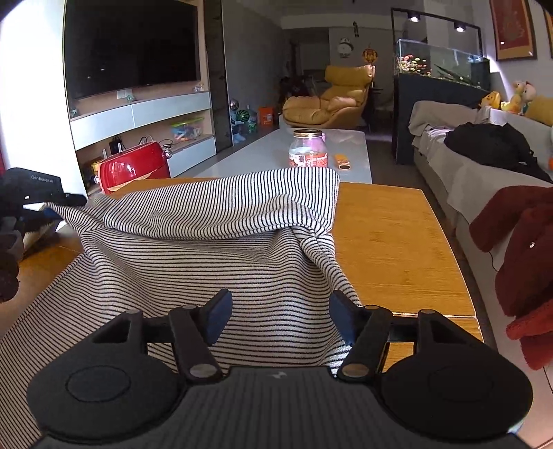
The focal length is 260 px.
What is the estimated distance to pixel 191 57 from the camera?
6.976 feet

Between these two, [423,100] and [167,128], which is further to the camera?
[167,128]

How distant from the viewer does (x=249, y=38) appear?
336.8 cm

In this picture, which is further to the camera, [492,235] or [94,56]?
[94,56]

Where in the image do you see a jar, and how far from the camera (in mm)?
[307,148], 727 mm

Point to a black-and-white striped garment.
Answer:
(221,249)

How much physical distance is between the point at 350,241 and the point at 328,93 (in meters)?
2.782

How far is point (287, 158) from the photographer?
992mm

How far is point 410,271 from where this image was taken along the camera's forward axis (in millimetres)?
219

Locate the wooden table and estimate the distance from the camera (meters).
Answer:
(397, 249), 0.250 meters

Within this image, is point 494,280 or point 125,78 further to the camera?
point 125,78

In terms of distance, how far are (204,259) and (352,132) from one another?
1540 mm

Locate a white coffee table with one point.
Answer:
(331, 148)

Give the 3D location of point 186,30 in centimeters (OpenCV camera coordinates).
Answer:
(-95.1, -210.7, 190.1)

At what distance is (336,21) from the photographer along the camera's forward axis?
402.7cm

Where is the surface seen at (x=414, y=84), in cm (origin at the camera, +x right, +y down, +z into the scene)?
(119.9, -134.0, 178.5)

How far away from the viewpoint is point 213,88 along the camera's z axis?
2.552 m

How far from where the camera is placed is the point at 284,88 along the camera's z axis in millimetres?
5337

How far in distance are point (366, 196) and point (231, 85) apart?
3.677 meters

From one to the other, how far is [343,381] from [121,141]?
243.8 centimetres

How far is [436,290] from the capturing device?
0.194m
